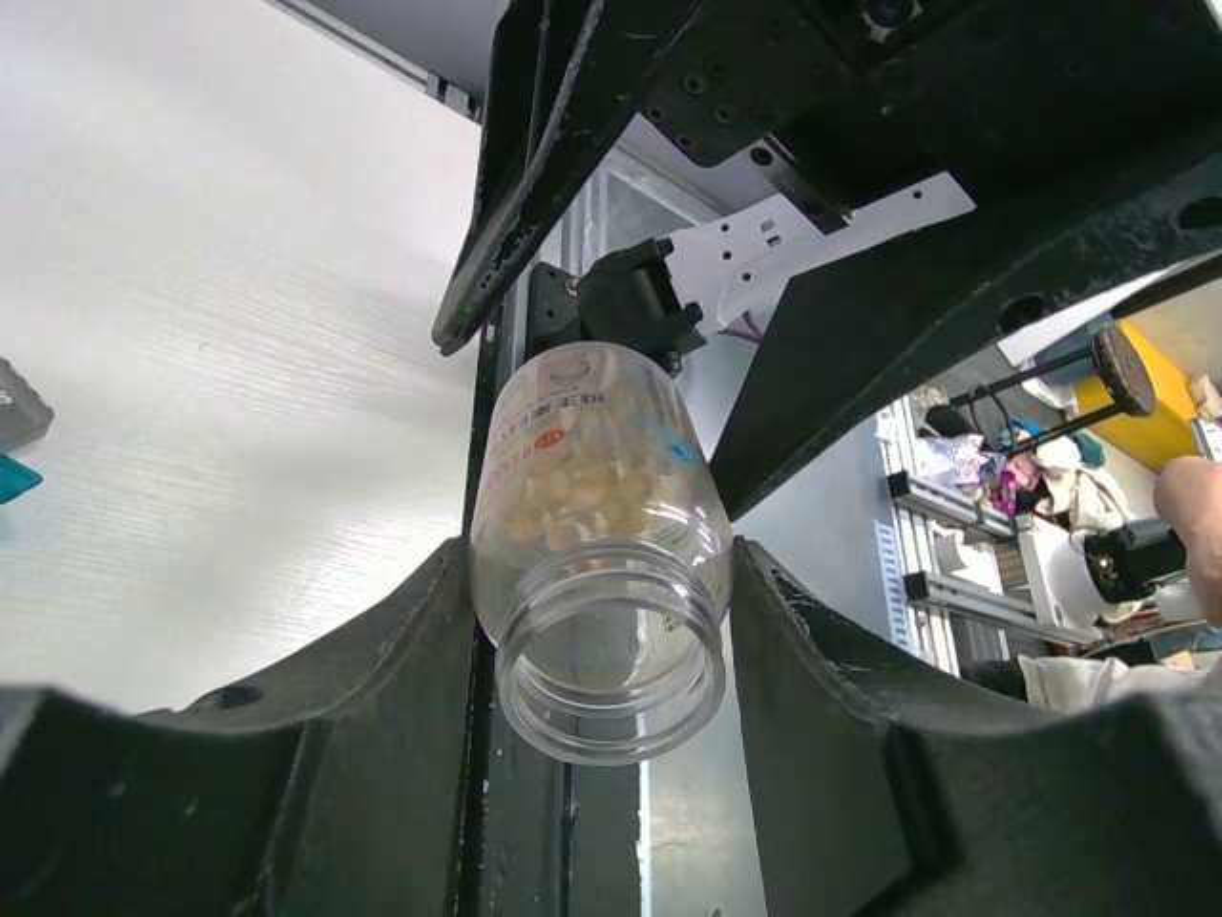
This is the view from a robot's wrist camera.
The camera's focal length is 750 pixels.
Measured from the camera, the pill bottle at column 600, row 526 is 0.12 m away.
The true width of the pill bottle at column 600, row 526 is 0.05 m.
